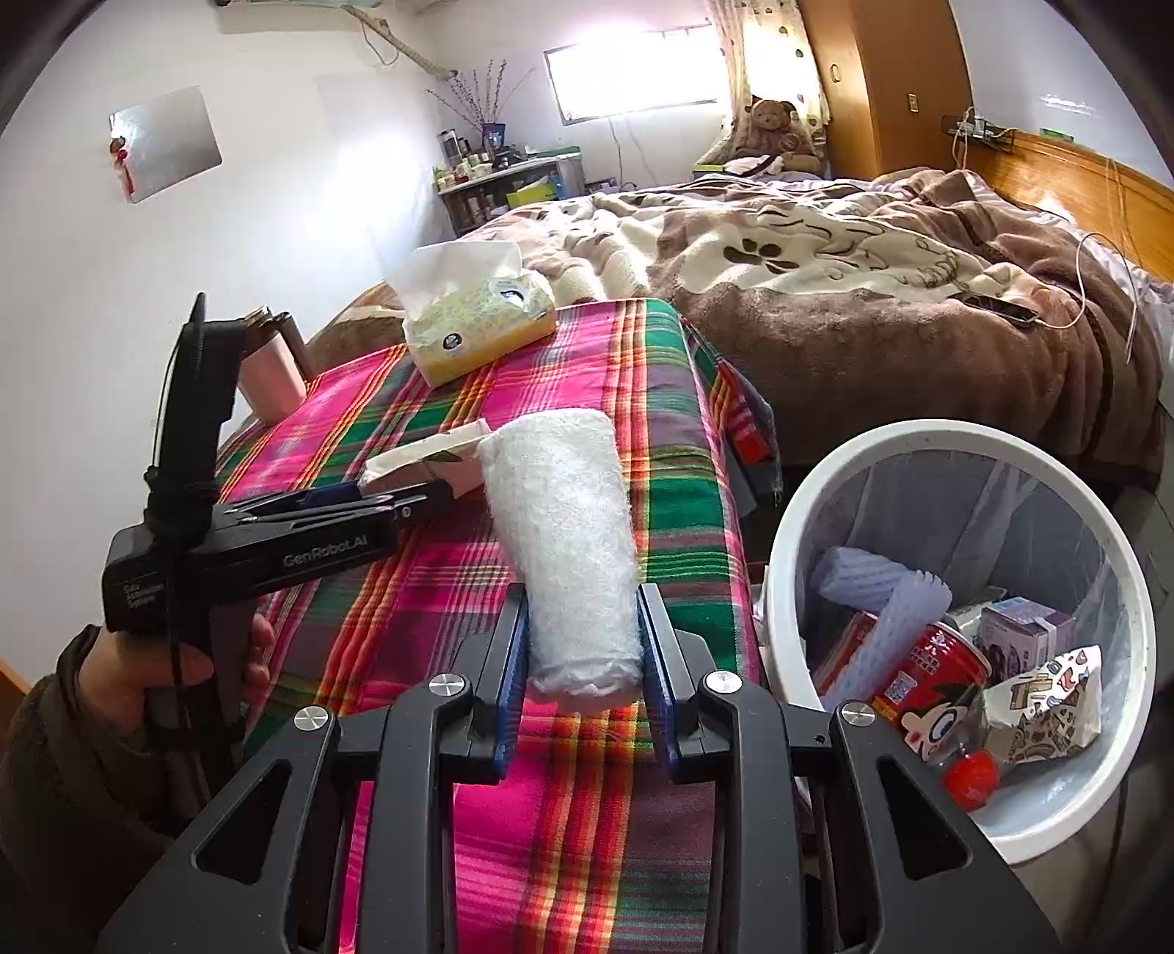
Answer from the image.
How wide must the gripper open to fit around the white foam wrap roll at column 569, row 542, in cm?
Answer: 3.2 cm.
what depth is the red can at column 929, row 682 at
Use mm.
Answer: 137 mm.
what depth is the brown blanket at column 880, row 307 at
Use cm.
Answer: 45.1 cm.
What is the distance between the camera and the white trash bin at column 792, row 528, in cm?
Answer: 18.8 cm.
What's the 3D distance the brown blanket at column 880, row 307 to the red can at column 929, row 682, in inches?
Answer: 19.9 in.
